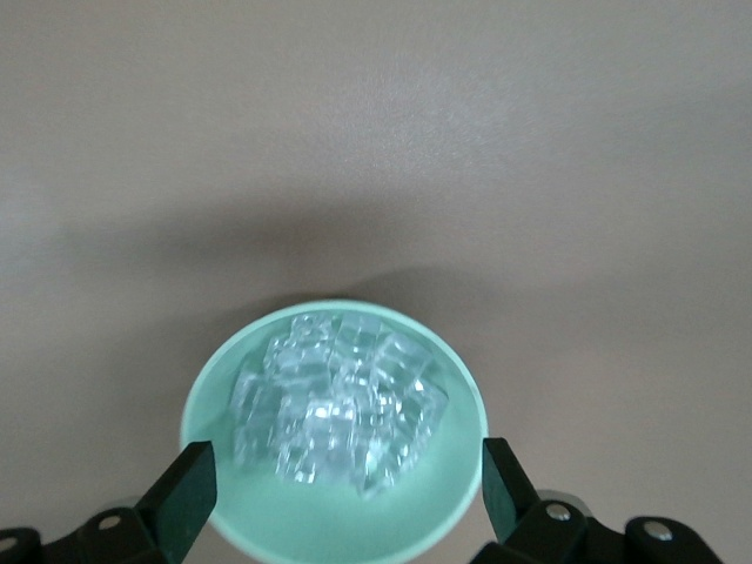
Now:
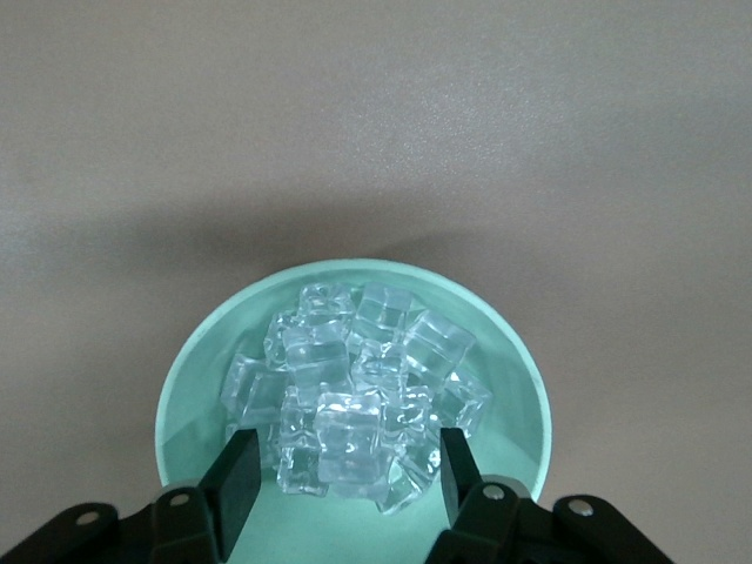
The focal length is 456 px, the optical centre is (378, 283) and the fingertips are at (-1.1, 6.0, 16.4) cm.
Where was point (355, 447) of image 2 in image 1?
[335, 445]
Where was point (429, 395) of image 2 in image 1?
[396, 401]
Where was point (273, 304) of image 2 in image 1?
[270, 331]
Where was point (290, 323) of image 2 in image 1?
[284, 346]
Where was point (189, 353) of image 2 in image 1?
[206, 375]
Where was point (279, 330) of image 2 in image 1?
[275, 352]
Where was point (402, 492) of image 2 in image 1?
[377, 480]
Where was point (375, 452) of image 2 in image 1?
[351, 449]
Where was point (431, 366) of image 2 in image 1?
[398, 377]
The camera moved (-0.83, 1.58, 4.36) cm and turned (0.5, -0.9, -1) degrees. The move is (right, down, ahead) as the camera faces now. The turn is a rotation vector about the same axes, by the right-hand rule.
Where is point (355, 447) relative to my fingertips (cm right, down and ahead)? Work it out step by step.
Match in image 1: (335, 445)
Lens distortion: small, but the shift is too small to rely on once the turn is undone
Depth by eye ≈ 18.5 cm
Right of the camera = (x − centre x) × depth / focal length = (355 − 378) × 18.5 / 456 = -0.9 cm
Down from the camera = (y − centre y) × depth / focal length = (447 − 283) × 18.5 / 456 = 6.7 cm
From the fingertips = (right, down, depth) − fingertips = (-0.9, 6.7, 18.5) − (-1.1, 6.0, 16.4) = (0.2, 0.7, 2.1) cm
If I closed now, would that point be between the fingertips? no
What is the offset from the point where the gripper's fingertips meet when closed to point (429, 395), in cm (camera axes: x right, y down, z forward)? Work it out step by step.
Match in image 1: (396, 401)
Lens distortion: small
Without the rotation = (396, 401) rotated by (-0.5, 0.9, 1) degrees = (401, 406)
Shift in x = 401 − 429 = -28 px
Pixels from centre = 401 − 378 = 23 px
Depth = (focal length × move right − pixels from centre × move ahead) / shift = (456 × (-0.83) − 23 × 4.36) / (-28) = (-378.48 − 100.28) / (-28) = -478.76 / (-28) = 17.1 cm
Right of the camera = (x − centre x) × depth / focal length = (429 − 378) × 17.1 / 456 = 1.9 cm
Down from the camera = (y − centre y) × depth / focal length = (395 − 283) × 17.1 / 456 = 4.2 cm
From the fingertips = (right, down, depth) − fingertips = (1.9, 4.2, 17.1) − (-1.1, 6.0, 16.4) = (3.0, -1.8, 0.7) cm
If I closed now, would that point be between the fingertips? maybe
